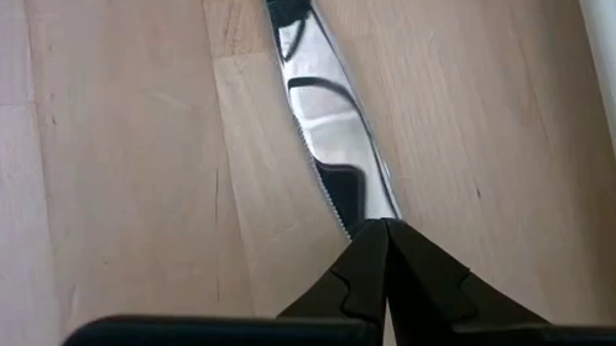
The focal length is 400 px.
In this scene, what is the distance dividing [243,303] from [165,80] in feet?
0.173

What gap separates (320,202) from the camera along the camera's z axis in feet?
0.299

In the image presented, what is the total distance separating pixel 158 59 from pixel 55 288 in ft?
0.177

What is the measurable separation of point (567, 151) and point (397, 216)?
0.048 m

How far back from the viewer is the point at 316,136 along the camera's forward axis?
0.093 meters

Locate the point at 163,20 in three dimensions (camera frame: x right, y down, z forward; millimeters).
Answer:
(-33, -35, 94)

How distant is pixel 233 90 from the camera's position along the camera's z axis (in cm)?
9.3

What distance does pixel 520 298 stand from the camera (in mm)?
93

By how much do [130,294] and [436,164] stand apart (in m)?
0.074

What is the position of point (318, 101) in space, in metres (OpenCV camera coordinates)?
(0.003, -0.017, 0.094)

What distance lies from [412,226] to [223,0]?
0.226 ft

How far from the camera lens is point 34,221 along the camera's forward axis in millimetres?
89

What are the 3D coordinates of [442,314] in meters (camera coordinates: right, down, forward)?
(0.020, 0.022, 0.059)

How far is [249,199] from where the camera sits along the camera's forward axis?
9.0 centimetres

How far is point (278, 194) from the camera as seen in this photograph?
9.1 centimetres

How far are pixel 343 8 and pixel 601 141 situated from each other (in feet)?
0.246

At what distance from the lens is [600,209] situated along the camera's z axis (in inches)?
3.76

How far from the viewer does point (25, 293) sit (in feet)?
0.288
